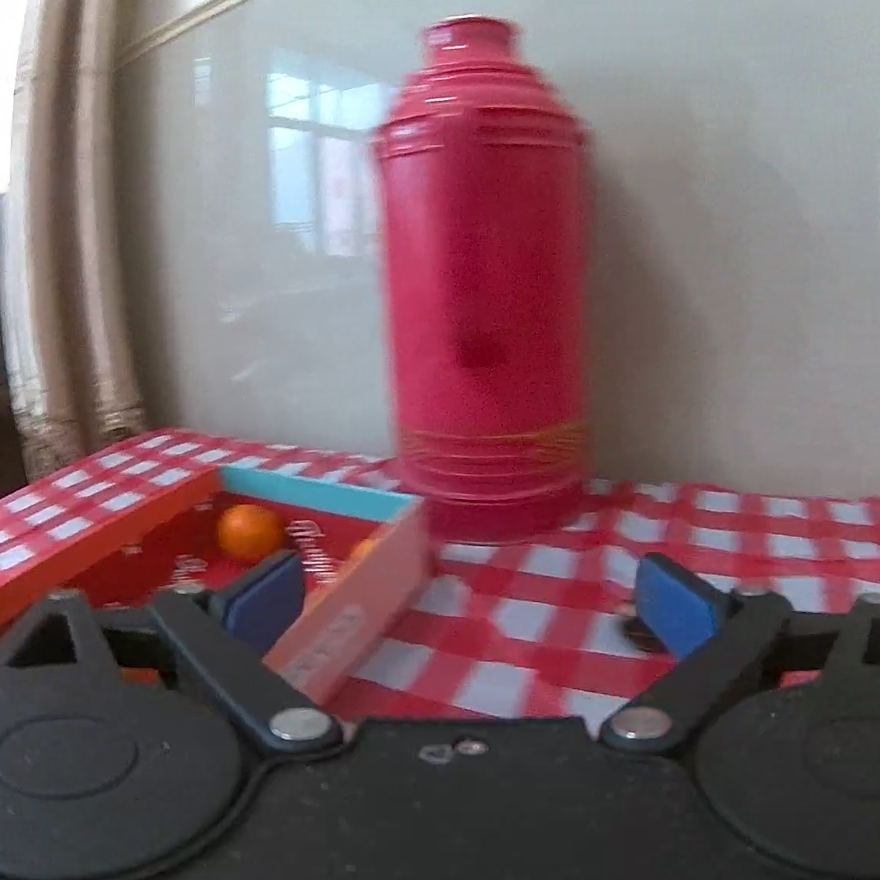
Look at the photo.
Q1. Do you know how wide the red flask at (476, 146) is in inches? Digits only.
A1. 5.1

